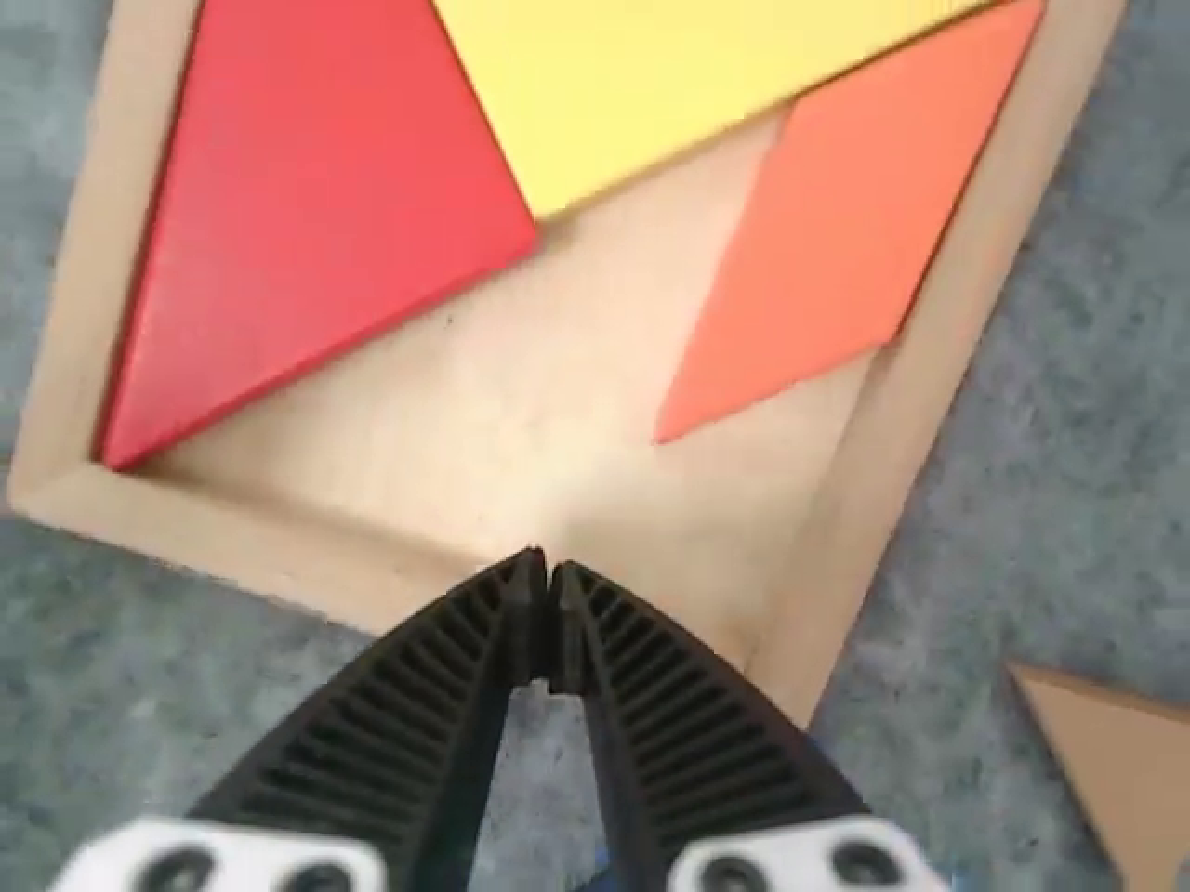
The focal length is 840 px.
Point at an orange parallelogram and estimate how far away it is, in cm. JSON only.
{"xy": [846, 231], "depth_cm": 11.7}
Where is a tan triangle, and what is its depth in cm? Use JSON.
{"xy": [1116, 762], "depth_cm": 13.0}
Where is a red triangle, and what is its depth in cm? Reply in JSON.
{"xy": [326, 207], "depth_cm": 11.0}
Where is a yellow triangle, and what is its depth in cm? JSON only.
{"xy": [688, 64], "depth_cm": 10.9}
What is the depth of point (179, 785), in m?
0.14
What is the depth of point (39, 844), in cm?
13.6
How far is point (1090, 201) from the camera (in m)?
0.12
